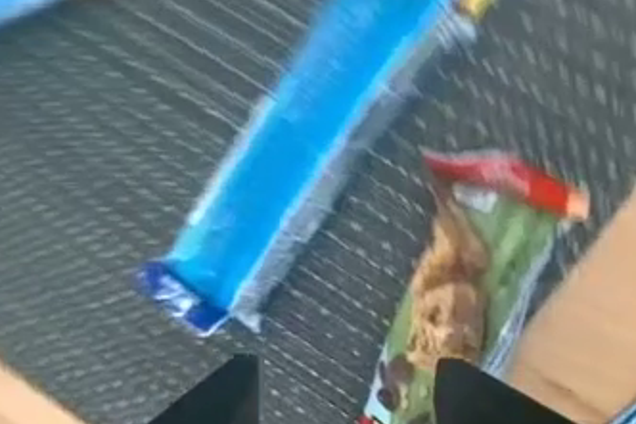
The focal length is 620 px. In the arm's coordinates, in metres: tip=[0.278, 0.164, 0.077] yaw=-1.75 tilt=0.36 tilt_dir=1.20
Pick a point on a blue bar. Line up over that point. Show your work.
Blue bar: at (315, 141)
Spot straight below the gripper: (419, 269)
Gap right in the picture ≈ -0.035 m
Gap up in the picture ≈ 0.033 m
Picture right, in the arm's axes = (cos(yaw), sin(yaw)) = (cos(-1.75), sin(-1.75)) = (-0.178, -0.984)
Picture up, in the arm's axes = (-sin(yaw), cos(yaw)) = (0.984, -0.178)
Move = gap right × picture right + gap up × picture up = -0.035 × (-0.178, -0.984) + 0.033 × (0.984, -0.178) = (0.039, 0.029) m
Goal = tip + move = (0.278, 0.164) + (0.039, 0.029) = (0.317, 0.193) m
Distance to move = √(0.039² + 0.029²) = 0.049 m
Lined up already (within 0.02 m)? 0.049 ≥ 0.02, so no
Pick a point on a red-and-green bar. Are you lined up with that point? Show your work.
Red-and-green bar: at (451, 344)
Spot straight below the gripper: (419, 269)
Gap right in the picture ≈ 0.011 m
Gap up in the picture ≈ -0.021 m
Picture right, in the arm's axes = (cos(yaw), sin(yaw)) = (cos(-1.75), sin(-1.75)) = (-0.178, -0.984)
Picture up, in the arm's axes = (-sin(yaw), cos(yaw)) = (0.984, -0.178)
Move = gap right × picture right + gap up × picture up = 0.011 × (-0.178, -0.984) + (-0.021) × (0.984, -0.178) = (-0.023, -0.007) m
Goal = tip + move = (0.278, 0.164) + (-0.023, -0.007) = (0.255, 0.157) m
Distance to move = √((-0.023)² + (-0.007)²) = 0.024 m
Lined up (within 0.02 m)? 0.024 ≥ 0.02, so no
